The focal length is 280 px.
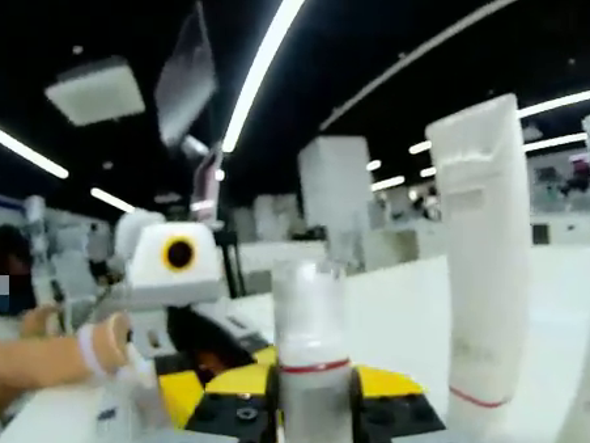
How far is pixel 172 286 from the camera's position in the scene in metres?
0.19

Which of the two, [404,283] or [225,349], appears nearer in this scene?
[225,349]

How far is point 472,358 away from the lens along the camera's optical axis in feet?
0.35

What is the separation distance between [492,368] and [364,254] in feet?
11.55

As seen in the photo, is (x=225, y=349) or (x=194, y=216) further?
(x=194, y=216)

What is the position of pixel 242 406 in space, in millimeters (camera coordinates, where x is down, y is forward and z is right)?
(57, 72, -18)

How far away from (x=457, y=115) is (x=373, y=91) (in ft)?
13.19

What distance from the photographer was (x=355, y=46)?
2.58m

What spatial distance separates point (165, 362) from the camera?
134mm

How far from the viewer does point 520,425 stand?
0.09 metres

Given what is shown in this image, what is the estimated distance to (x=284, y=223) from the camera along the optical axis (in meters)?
5.41

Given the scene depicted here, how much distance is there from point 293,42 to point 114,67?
181.2cm

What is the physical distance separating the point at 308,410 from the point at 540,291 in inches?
16.59

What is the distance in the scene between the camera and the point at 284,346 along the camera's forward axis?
96mm

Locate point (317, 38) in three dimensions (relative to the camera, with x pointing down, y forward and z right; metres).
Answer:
(-1.924, 2.460, 0.189)

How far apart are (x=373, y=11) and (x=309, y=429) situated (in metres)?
2.90

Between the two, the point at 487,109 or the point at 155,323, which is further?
the point at 155,323

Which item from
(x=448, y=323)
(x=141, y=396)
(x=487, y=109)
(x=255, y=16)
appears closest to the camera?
(x=487, y=109)

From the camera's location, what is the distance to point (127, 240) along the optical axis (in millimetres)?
198

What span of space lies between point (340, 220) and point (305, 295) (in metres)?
4.37

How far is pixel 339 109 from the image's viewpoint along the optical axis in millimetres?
3948

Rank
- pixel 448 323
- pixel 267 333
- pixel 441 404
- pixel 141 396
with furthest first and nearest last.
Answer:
pixel 267 333
pixel 448 323
pixel 141 396
pixel 441 404

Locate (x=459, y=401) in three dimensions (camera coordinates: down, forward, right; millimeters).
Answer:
(101, 113, 93)
